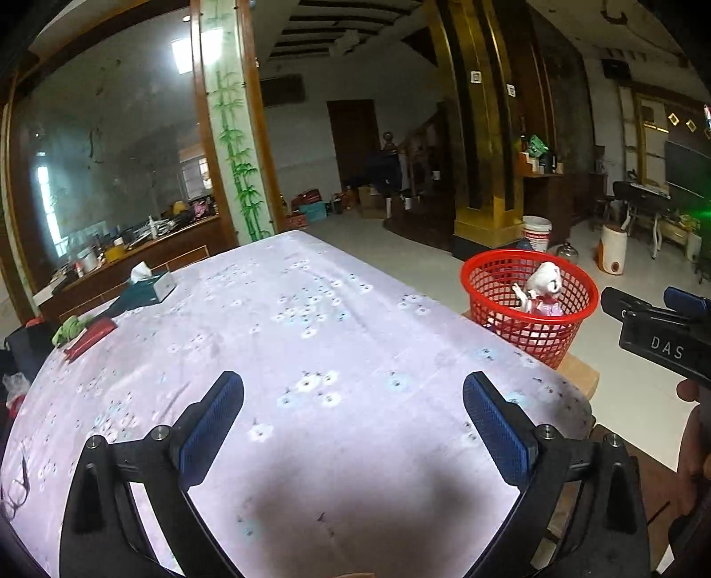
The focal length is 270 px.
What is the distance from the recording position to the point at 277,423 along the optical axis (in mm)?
223

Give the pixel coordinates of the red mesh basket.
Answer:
(528,306)

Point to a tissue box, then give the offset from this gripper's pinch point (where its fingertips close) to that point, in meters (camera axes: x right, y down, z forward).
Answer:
(148, 284), offset (-0.485, -0.061, 0.382)

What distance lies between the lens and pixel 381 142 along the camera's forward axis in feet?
15.250

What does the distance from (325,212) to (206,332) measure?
426.2 centimetres

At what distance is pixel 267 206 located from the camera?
1.304 m

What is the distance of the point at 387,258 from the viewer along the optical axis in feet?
8.270

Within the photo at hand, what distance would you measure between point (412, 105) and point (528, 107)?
3239mm

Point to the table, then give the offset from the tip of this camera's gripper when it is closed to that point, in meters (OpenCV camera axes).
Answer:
[310, 355], offset (-0.049, 0.034, 0.174)

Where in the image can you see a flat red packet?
(90, 335)

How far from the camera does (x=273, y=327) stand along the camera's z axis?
0.372 meters

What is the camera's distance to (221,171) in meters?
1.123

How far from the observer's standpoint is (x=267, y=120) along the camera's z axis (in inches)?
146.79

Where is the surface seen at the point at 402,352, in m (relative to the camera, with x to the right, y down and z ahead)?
(0.050, 0.059, 0.279)

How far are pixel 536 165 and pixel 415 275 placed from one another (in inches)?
56.17

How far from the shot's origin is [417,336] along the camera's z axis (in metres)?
0.292

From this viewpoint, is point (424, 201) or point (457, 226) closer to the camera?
point (457, 226)

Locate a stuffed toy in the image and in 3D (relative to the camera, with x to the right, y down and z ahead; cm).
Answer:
[549,277], at (28.5, -2.6, 32.6)

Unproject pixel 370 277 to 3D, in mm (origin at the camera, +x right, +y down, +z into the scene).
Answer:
(27, -30, 448)

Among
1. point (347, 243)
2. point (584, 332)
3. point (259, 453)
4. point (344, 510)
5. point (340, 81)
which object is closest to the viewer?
point (344, 510)

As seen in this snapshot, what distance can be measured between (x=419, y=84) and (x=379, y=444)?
601.8 cm

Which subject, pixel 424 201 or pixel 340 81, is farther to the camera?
pixel 340 81
